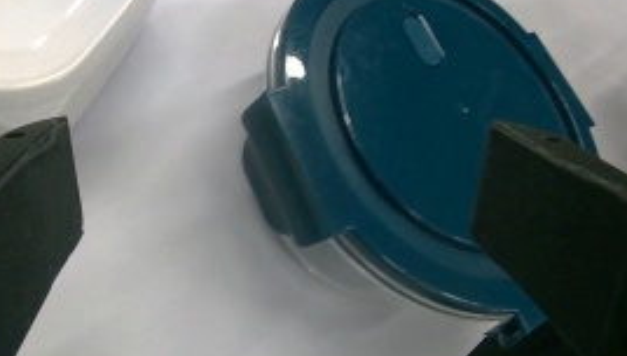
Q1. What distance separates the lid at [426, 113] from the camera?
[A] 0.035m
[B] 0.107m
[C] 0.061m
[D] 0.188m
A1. [D] 0.188m

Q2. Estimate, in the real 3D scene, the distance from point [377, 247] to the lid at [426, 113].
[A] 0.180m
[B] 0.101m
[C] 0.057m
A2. [C] 0.057m

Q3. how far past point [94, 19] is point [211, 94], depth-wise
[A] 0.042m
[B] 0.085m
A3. [B] 0.085m

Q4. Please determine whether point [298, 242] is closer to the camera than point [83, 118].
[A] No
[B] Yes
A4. [B] Yes

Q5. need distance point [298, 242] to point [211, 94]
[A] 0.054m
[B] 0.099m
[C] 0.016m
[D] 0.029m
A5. [B] 0.099m

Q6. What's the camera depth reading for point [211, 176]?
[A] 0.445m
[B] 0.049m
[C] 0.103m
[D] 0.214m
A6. [D] 0.214m

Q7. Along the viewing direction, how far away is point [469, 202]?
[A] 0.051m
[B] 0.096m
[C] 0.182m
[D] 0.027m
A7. [C] 0.182m

